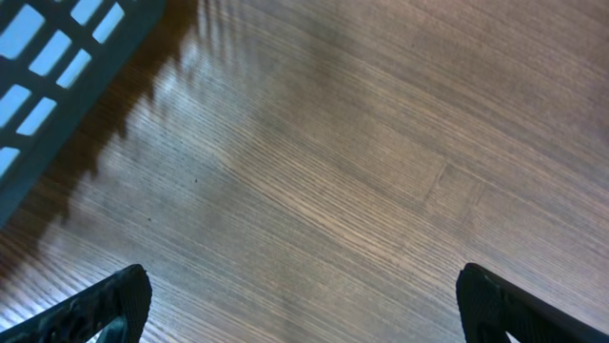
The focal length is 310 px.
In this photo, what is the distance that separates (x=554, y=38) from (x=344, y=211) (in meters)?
0.25

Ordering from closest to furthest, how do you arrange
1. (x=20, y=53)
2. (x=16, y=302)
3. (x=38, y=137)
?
(x=20, y=53), (x=38, y=137), (x=16, y=302)

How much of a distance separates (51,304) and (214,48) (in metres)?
0.23

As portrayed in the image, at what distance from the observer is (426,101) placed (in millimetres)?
262

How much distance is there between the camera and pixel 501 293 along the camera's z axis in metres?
0.07

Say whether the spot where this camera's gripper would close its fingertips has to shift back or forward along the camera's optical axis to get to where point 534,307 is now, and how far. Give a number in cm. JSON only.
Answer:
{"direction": "back", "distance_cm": 2.8}

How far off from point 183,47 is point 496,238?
0.989 ft

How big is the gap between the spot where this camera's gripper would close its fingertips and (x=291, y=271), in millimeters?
148

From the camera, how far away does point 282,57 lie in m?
0.26

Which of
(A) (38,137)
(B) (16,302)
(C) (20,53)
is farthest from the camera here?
(B) (16,302)

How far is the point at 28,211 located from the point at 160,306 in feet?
0.41

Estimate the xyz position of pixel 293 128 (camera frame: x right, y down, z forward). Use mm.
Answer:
(-10, -36, 252)

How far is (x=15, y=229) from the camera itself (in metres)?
0.23

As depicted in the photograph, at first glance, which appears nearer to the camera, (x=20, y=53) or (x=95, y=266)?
(x=20, y=53)

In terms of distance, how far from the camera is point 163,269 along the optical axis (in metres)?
0.23

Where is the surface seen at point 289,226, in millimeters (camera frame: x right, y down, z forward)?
(-12, 42, 241)

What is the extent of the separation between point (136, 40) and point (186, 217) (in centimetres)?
14.7

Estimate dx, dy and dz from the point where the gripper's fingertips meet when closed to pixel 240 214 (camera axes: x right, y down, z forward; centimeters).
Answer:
(-5.0, -0.1, 14.4)

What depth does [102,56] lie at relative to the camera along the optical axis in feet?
0.70

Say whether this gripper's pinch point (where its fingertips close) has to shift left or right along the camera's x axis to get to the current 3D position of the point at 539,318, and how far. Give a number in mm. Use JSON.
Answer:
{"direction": "right", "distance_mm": 50}

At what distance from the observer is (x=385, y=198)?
24.8 centimetres

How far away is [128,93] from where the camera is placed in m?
0.25

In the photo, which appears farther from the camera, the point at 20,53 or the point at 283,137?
the point at 283,137

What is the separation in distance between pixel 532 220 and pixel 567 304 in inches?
2.77

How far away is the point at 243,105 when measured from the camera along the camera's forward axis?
0.825 feet

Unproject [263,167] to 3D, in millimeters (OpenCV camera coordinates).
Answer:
(-34, -4, 246)

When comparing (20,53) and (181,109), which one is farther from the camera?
(181,109)
